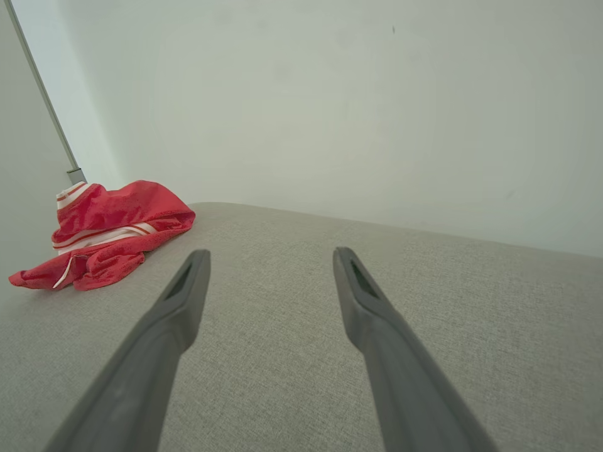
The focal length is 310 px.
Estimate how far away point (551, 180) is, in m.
0.42
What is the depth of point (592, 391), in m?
0.17
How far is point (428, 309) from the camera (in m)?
0.25
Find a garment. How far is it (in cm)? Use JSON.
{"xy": [112, 220], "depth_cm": 41.1}
